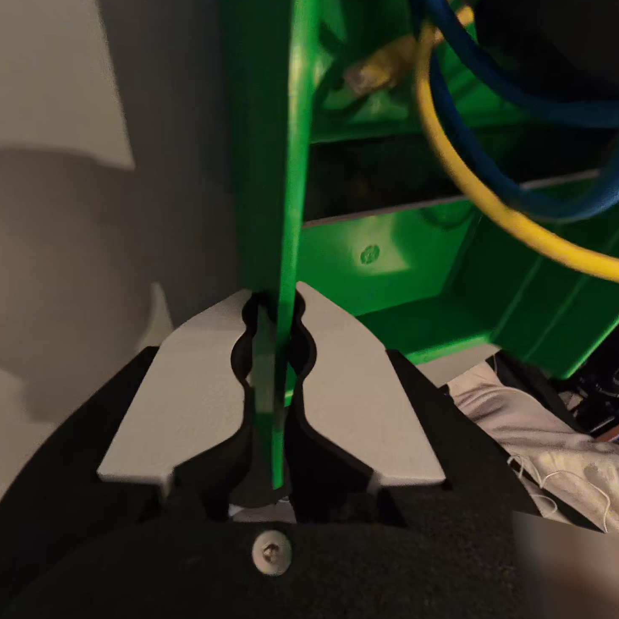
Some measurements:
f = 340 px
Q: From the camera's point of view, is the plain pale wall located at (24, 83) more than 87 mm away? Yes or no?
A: yes
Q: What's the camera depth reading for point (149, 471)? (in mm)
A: 60 mm
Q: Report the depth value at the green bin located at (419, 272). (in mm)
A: 266 mm
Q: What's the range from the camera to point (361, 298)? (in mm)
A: 256 mm
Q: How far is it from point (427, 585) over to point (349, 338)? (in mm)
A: 60 mm
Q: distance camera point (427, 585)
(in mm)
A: 48 mm
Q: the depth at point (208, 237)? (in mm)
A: 181 mm
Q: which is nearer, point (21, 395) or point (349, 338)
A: point (349, 338)
